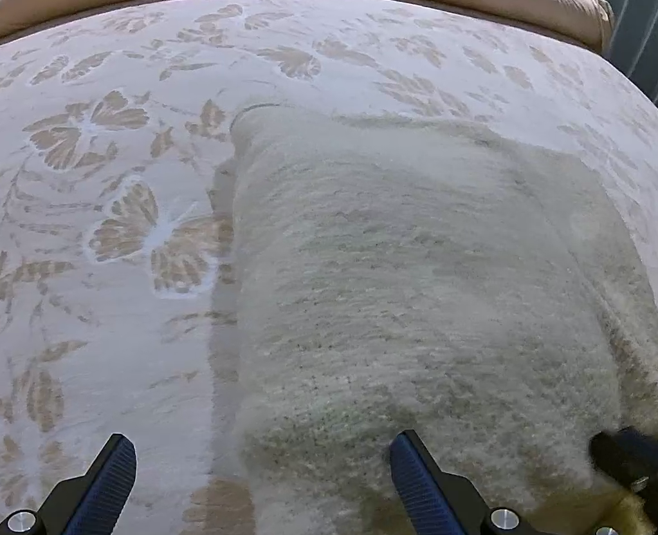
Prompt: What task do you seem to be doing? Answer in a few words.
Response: Probably folding or handling a cloth

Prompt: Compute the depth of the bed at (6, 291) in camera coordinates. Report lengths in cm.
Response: around 18.9 centimetres

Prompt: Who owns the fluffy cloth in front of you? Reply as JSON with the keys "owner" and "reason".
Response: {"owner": null, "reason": "The photo doesn't show who owns the cloth, so I can't tell."}

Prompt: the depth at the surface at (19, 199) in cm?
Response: around 23.9 centimetres

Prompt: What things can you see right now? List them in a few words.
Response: Folded fluffy cloth, butterfly-patterned fabric surface, gripper fingers

